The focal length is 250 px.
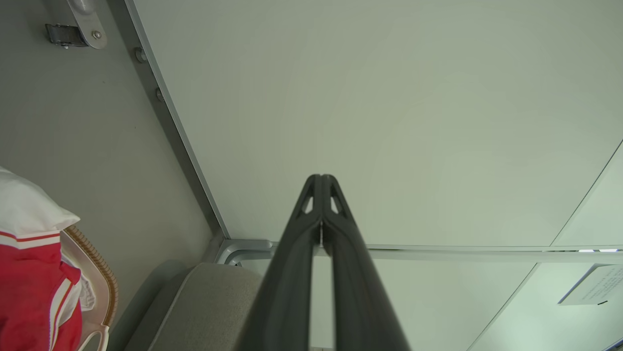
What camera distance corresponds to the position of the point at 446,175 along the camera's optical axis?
67.5 cm

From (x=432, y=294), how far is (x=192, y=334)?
3.193ft

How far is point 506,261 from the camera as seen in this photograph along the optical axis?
875 mm

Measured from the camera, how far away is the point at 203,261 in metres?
0.90

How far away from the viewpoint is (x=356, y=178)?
2.343 ft

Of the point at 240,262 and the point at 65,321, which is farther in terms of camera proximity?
the point at 240,262

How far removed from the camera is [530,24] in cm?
43.2

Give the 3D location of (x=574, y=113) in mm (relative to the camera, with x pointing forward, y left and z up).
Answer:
(528, -621, 145)

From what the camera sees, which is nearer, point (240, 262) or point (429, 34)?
point (429, 34)

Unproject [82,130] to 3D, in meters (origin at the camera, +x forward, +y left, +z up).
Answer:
(0.476, 0.464, 0.091)

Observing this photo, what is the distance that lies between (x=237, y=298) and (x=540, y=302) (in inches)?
51.66

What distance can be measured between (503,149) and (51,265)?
89.9 centimetres

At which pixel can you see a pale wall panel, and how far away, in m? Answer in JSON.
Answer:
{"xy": [393, 121], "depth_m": 0.593}

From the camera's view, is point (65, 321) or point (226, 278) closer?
point (65, 321)

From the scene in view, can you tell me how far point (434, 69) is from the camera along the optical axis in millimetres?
509

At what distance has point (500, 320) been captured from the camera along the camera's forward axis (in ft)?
3.77

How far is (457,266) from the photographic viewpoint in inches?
36.43

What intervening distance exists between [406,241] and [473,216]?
230 millimetres
